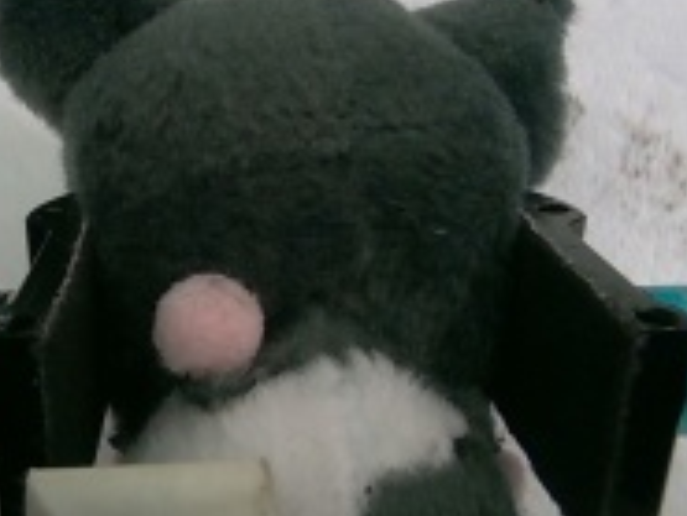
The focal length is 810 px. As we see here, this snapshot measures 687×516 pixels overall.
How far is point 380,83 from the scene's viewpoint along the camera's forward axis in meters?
0.075

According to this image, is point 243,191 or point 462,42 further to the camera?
point 462,42

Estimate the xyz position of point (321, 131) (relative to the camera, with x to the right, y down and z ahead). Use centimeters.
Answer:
(-0.2, -1.1, 7.2)

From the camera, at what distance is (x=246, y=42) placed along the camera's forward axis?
74 millimetres

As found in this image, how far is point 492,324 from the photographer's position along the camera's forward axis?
88mm

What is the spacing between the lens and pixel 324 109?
72mm

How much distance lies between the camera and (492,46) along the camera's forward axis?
0.095 meters

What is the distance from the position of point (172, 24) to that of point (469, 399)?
0.154 feet

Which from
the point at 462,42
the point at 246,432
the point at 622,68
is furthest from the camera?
the point at 622,68

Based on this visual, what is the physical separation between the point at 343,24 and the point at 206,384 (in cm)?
3.6

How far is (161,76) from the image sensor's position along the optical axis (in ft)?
0.240

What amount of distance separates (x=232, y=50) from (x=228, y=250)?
0.019 m

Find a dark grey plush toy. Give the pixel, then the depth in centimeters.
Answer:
(298,183), 7.1 centimeters

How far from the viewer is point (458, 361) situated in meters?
0.082

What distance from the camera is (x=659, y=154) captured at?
0.546 ft

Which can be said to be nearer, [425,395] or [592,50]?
[425,395]

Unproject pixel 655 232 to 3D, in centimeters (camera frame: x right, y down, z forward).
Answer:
(5.6, -0.5, 15.7)

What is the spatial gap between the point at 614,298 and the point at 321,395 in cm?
2.8
